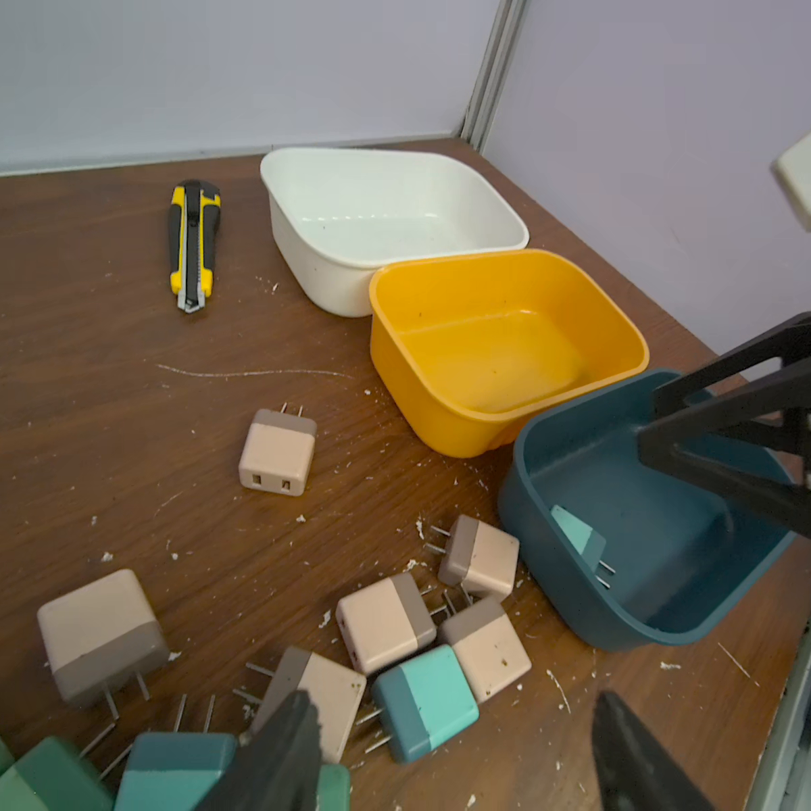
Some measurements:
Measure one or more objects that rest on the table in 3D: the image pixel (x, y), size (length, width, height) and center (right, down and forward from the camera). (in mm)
- beige power adapter: [277, 456], [43, 41, 28], [-84, 34, 314] mm

